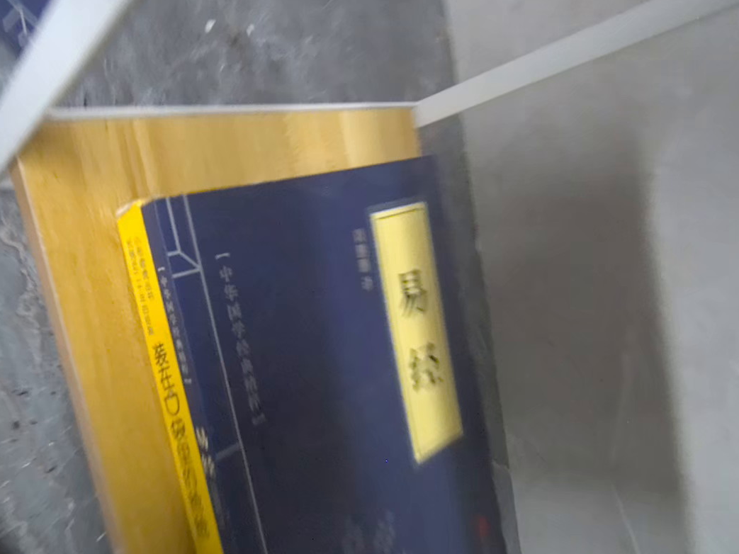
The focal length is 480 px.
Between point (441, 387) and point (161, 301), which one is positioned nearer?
point (161, 301)

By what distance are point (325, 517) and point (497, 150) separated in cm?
31.0

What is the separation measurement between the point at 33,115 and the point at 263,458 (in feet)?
0.343

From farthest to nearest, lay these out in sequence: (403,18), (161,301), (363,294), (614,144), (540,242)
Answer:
(540,242) → (614,144) → (403,18) → (363,294) → (161,301)

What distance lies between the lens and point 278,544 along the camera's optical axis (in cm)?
13.8

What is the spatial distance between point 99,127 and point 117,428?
8.5 cm

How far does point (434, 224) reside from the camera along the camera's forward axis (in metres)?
0.214

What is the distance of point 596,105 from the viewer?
1.215 feet

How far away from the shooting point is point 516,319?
41.0cm

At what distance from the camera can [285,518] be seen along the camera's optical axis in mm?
141

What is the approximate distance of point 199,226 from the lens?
126 millimetres

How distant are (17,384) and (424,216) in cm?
16.4

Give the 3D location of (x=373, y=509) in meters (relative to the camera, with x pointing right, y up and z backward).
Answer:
(0.001, -0.078, -0.173)

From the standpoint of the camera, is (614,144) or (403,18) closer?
(403,18)

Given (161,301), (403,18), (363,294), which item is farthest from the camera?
(403,18)

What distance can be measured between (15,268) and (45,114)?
0.071m

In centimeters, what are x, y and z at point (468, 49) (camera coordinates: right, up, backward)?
(6.2, 15.0, -39.5)

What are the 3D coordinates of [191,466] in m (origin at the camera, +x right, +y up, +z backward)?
(-0.052, -0.053, -0.129)

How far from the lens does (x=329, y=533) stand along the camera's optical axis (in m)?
0.155

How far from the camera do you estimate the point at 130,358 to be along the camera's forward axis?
128mm

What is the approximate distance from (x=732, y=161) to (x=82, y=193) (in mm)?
350

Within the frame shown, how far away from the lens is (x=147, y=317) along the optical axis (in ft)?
0.419

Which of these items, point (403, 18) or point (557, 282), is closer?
point (403, 18)
